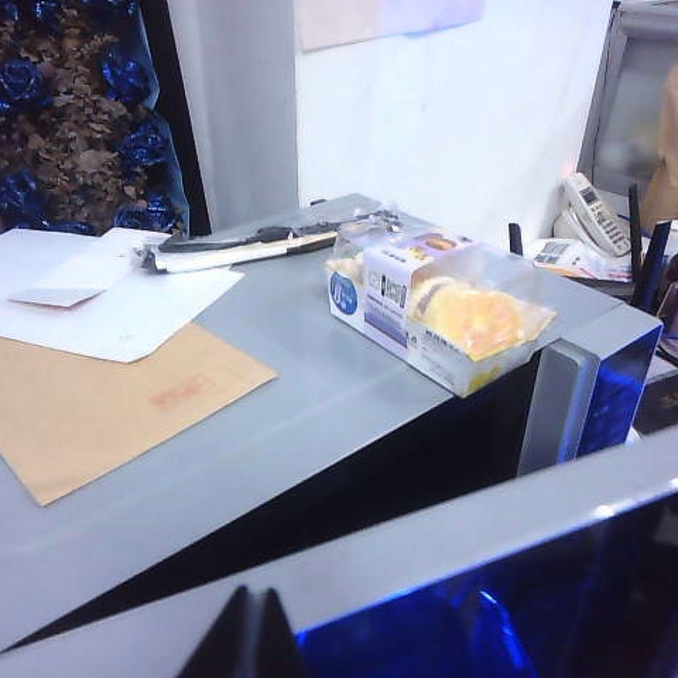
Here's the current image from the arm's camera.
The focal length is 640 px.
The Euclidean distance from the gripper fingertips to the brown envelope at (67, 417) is 28.0 cm.
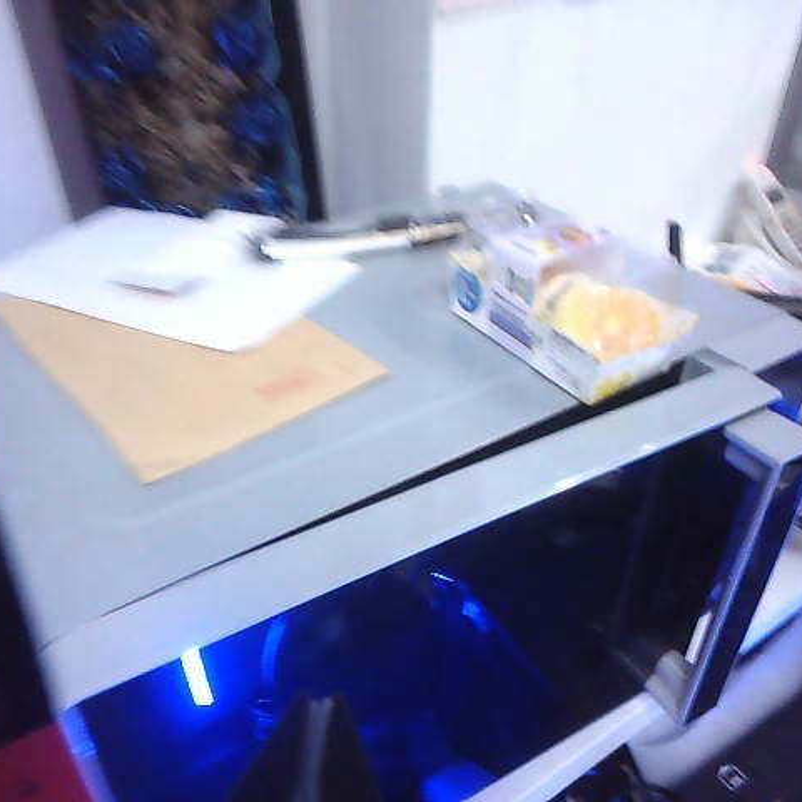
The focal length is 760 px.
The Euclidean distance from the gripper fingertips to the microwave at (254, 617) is 20.2 cm.
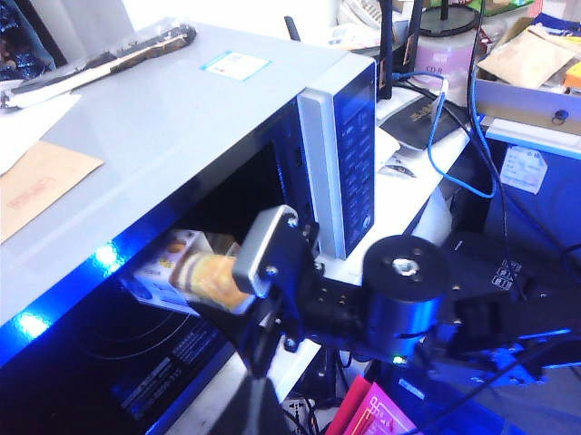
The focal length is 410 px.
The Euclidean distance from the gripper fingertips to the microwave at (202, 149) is 26.6 cm.
